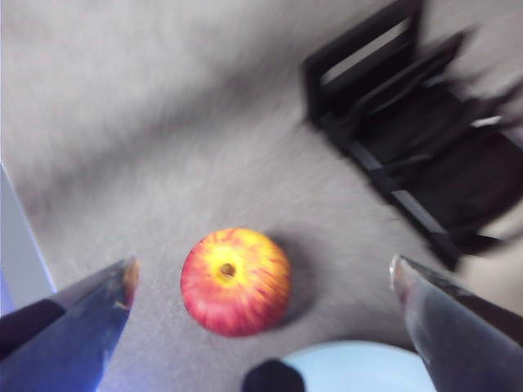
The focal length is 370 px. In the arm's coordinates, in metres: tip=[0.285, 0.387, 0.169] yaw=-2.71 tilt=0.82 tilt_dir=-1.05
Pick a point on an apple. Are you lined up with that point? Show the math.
Apple: at (235, 280)
Going straight down, the gripper lands at: (280, 306)
Gap right in the picture ≈ -0.026 m
Gap up in the picture ≈ 0.014 m
Picture right, in the arm's axes = (cos(yaw), sin(yaw)) = (cos(-2.71), sin(-2.71)) = (-0.908, -0.418)
Picture up, in the arm's axes = (-sin(yaw), cos(yaw)) = (0.418, -0.908)
Move = gap right × picture right + gap up × picture up = -0.026 × (-0.908, -0.418) + 0.014 × (0.418, -0.908) = (0.029, -0.002) m
Goal = tip + move = (0.285, 0.387) + (0.029, -0.002) = (0.314, 0.385) m
Length of the move = √(0.029² + (-0.002)²) = 0.029 m
Lined up (within 0.02 m)? 0.029 ≥ 0.02, so no
